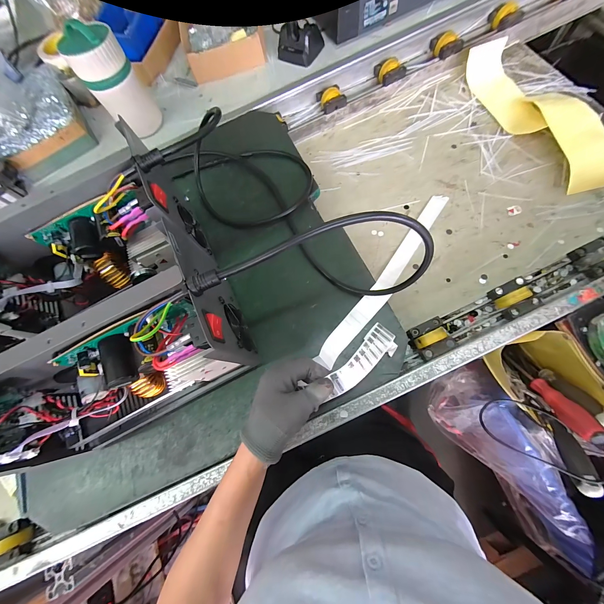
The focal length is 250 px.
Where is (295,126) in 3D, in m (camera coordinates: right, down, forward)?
(-0.015, -0.405, 0.589)

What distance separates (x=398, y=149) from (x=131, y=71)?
565mm

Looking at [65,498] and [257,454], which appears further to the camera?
[65,498]

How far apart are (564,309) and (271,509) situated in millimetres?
508

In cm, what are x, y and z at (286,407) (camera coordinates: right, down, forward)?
(-1.6, 10.9, 26.4)

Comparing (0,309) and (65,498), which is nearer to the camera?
(0,309)

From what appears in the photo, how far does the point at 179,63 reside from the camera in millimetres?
628

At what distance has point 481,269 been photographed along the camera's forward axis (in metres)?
0.467

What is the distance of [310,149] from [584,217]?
22.04 inches

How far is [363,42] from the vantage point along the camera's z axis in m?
0.584

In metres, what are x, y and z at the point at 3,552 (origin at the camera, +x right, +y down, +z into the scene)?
(-0.442, 0.371, 0.377)

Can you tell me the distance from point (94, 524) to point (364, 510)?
370mm

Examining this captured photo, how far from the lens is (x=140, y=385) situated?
32.7 cm

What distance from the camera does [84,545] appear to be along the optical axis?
0.348 meters

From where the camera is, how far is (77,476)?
0.366 m

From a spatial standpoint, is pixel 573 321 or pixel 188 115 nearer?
pixel 573 321

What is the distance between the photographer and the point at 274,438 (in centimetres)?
26.1

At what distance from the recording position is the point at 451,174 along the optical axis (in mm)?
540

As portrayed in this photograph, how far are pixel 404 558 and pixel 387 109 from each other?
2.592ft

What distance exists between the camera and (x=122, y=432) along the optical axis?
36.8 centimetres

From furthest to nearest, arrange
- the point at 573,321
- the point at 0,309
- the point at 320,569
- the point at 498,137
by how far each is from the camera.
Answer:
the point at 498,137, the point at 573,321, the point at 0,309, the point at 320,569

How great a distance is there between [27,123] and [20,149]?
55mm

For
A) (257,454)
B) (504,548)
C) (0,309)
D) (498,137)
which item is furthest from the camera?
(504,548)
